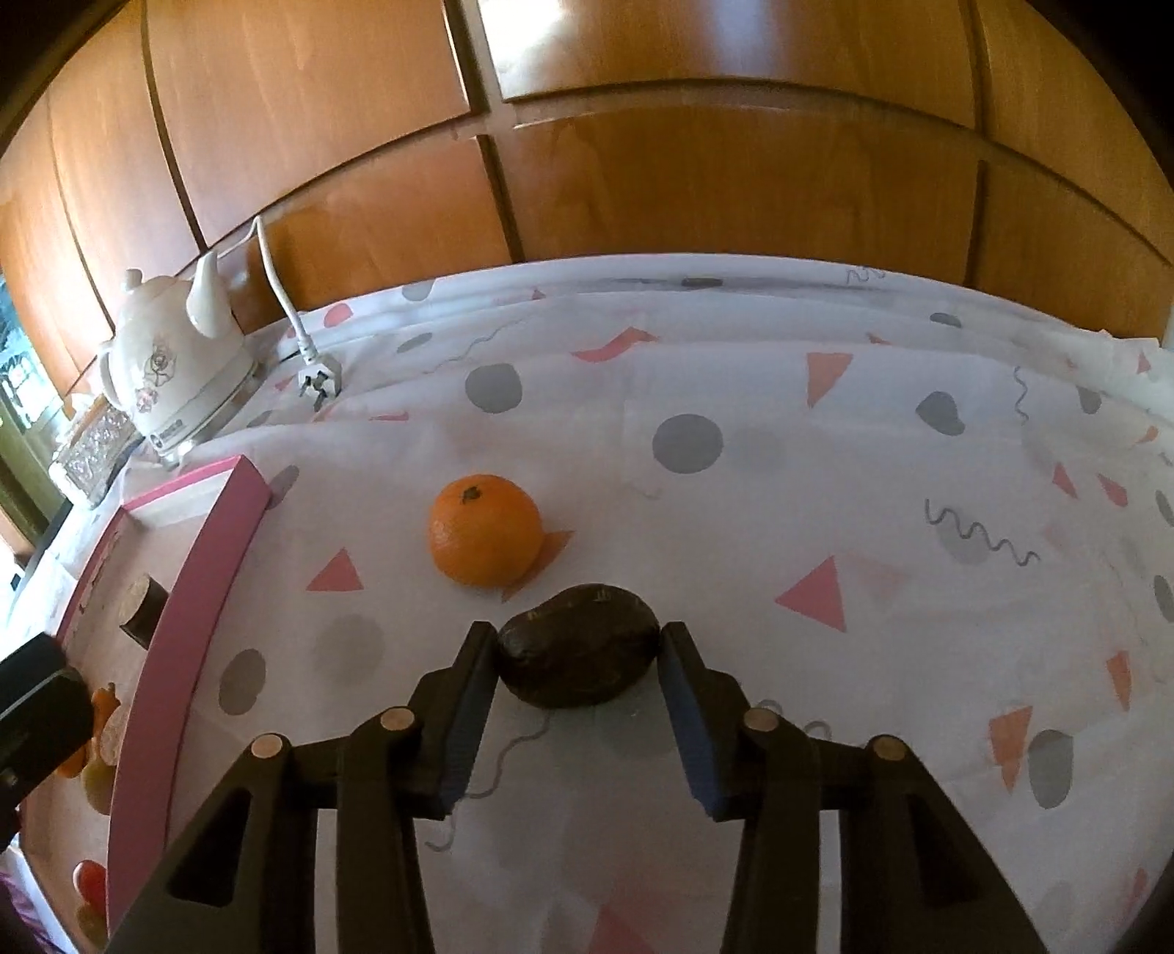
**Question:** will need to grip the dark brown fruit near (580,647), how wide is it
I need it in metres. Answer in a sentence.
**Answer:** From the image, the width of the dark brown fruit near (580,647) is estimated at 0.041 m.

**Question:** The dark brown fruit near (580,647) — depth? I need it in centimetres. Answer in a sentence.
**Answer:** The camera sees the dark brown fruit near (580,647) at a depth of 10.3 cm.

